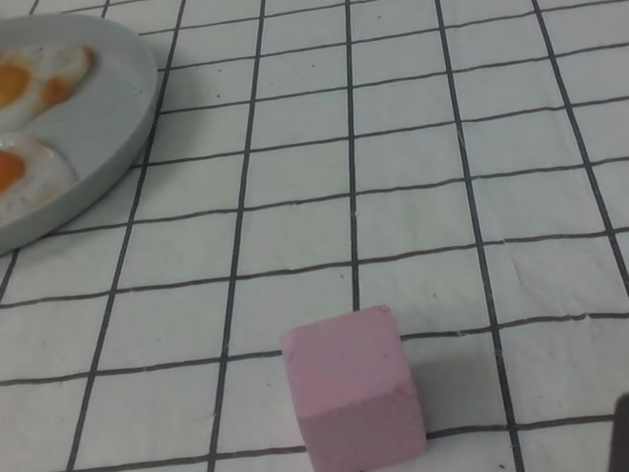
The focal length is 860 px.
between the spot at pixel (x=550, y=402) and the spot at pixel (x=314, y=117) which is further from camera The spot at pixel (x=314, y=117).
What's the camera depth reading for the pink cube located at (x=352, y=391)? About 24.3 cm.
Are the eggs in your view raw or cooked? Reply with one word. Cooked
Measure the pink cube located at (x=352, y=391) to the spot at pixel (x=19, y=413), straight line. About 13.3 cm.
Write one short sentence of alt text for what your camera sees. A pink block sits on a white cloth with a dark grid pattern, near a grey plate of fried eggs.
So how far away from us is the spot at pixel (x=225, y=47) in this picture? About 46.8 cm.
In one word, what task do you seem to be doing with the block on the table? Grasping
